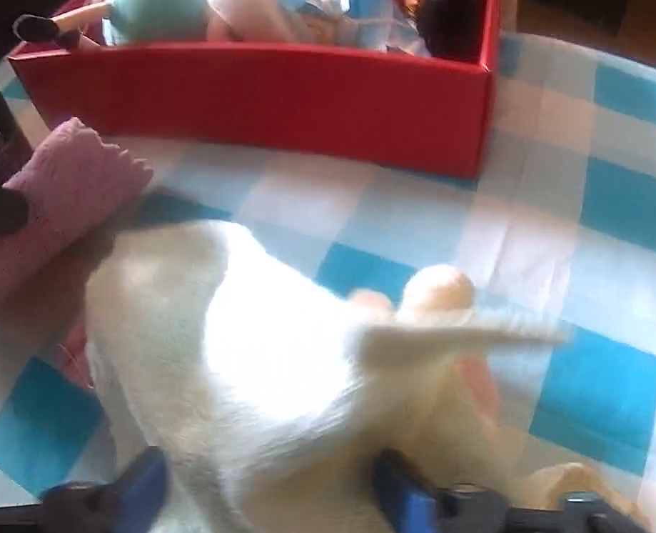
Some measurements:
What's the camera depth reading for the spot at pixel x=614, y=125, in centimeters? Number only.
29
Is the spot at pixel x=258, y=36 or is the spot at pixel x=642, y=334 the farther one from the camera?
spot at pixel x=258, y=36
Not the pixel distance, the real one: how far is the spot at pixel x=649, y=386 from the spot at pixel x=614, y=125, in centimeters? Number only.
17
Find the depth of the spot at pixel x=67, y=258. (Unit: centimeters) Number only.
26
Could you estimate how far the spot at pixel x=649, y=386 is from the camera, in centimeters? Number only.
20
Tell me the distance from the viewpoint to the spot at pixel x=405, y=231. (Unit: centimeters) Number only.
25
